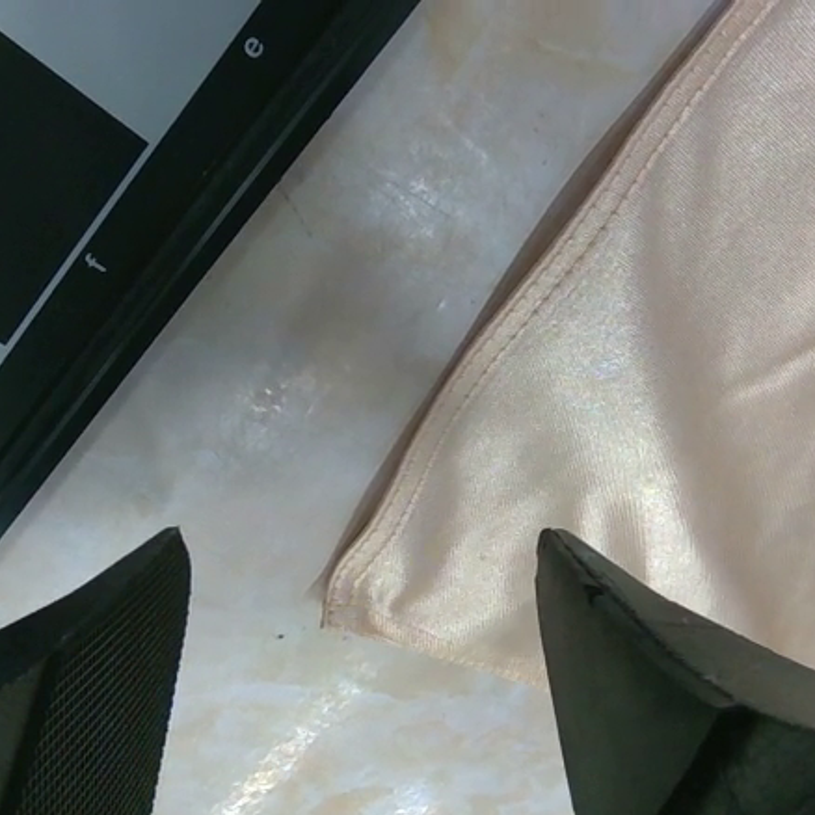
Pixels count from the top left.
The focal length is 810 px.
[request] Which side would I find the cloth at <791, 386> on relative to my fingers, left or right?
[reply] right
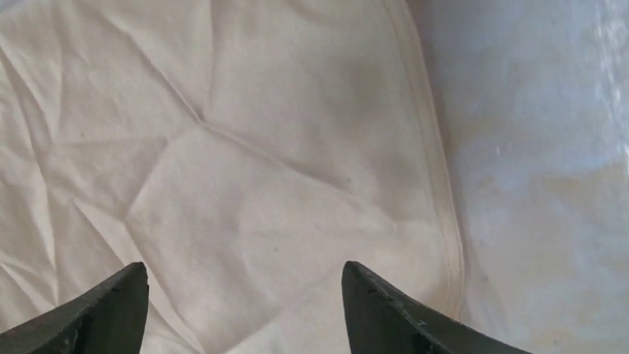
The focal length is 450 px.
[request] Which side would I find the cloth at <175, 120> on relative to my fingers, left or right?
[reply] left
